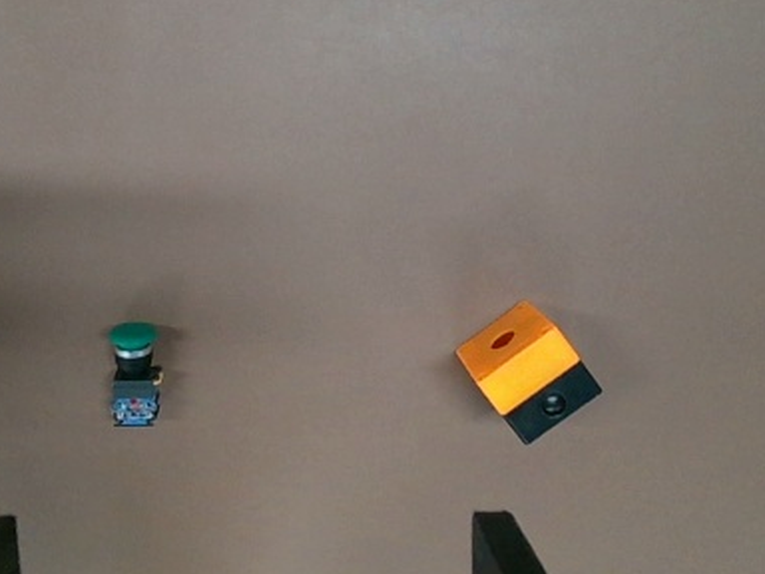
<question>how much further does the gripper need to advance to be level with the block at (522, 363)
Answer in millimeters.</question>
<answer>396 millimeters</answer>
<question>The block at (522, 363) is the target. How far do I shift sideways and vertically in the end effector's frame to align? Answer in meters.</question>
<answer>Right 0.182 meters, down 0.073 meters</answer>
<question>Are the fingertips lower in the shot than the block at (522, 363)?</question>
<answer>Yes</answer>
